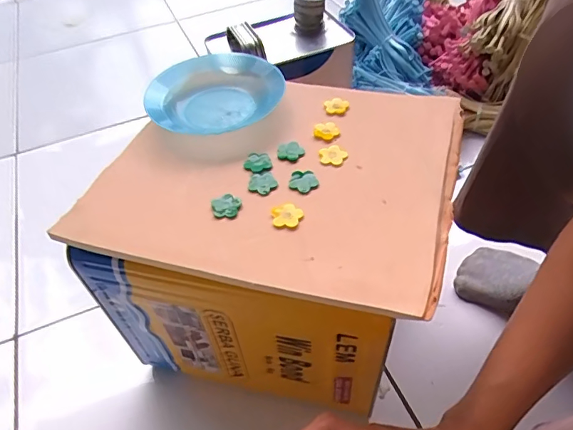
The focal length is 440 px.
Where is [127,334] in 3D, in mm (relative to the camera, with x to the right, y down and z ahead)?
(-159, 119, 439)

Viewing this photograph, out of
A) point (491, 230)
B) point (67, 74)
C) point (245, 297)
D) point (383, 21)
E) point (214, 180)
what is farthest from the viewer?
point (67, 74)

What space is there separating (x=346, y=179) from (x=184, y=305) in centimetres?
16.5

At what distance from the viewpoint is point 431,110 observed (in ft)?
1.301

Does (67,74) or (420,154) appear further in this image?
(67,74)

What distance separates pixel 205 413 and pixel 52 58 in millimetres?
955

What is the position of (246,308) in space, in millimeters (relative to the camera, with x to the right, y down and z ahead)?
(-31, 72, 338)

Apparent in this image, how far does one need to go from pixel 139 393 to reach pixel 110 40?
91.3cm

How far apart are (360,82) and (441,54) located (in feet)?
0.570

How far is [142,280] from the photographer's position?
1.135ft

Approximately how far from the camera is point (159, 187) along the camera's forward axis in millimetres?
354

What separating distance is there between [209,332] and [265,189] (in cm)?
14.0

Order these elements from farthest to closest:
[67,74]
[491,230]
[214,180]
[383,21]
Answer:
[67,74] → [383,21] → [491,230] → [214,180]

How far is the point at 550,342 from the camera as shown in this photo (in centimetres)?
31.3

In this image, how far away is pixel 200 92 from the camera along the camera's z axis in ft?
1.418

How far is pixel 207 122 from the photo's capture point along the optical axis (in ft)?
1.335

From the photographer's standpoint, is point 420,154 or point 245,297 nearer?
point 245,297

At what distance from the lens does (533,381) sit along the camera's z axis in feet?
1.018

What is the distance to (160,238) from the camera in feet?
1.062

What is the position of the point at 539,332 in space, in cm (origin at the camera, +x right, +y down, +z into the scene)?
(18.2, 8.5, 31.6)

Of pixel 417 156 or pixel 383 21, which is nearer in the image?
pixel 417 156

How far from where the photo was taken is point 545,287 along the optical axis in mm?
322

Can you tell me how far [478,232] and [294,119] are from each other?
0.218m
